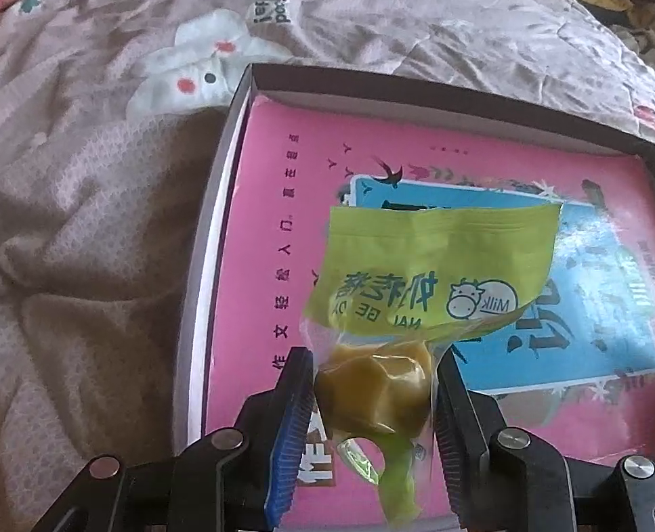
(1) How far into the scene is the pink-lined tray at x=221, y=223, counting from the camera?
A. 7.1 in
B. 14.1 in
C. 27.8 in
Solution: A.
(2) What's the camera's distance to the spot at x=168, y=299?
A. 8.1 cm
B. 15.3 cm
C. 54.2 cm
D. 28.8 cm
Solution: B.
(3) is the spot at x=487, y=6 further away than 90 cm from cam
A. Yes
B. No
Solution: B.
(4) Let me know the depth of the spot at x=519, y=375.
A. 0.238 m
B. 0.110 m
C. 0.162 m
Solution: C.
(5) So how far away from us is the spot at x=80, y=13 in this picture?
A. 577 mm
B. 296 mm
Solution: B.
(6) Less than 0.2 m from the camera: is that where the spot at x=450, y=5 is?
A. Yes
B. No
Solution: B.
